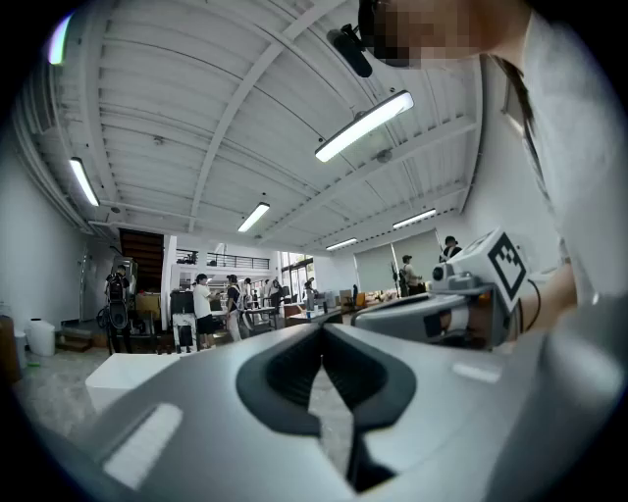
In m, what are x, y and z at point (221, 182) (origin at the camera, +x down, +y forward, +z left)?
(-1.062, 1.972, 1.533)

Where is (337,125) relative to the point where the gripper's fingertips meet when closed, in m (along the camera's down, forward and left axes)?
(-1.496, 1.292, -0.199)

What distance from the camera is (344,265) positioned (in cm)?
527.3

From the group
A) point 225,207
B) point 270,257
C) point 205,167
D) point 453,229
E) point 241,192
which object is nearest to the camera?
point 205,167

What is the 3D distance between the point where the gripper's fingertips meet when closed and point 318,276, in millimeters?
5546

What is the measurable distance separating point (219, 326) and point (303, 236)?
135.01 inches

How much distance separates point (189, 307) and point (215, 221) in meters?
2.066

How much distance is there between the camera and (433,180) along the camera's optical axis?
2493 millimetres

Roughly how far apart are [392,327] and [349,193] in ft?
9.669

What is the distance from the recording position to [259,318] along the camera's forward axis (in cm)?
373.2

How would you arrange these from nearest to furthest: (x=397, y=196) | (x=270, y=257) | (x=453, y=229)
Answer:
(x=397, y=196) → (x=453, y=229) → (x=270, y=257)

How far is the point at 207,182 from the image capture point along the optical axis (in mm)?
1888

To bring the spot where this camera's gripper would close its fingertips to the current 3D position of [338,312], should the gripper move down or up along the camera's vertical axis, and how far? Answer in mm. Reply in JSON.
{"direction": "down", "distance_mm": 962}

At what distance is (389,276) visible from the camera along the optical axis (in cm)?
482.0

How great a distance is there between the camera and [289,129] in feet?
4.580

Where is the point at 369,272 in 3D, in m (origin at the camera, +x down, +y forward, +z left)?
(0.776, 5.093, -1.790)

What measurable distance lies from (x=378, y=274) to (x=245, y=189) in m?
4.656

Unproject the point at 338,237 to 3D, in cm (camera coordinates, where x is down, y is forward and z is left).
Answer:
(-39.2, 459.1, -59.5)

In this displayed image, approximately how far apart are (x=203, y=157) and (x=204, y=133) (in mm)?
378

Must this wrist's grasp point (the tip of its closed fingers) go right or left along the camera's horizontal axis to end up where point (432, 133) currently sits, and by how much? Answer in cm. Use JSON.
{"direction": "right", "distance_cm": 148.7}

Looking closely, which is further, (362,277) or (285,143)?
(362,277)

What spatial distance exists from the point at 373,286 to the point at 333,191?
3.885m

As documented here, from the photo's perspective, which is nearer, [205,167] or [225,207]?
[205,167]

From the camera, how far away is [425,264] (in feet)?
13.962

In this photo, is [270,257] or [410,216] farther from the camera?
[270,257]

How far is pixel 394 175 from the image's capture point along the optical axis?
2352 mm

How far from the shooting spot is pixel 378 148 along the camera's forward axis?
1755mm
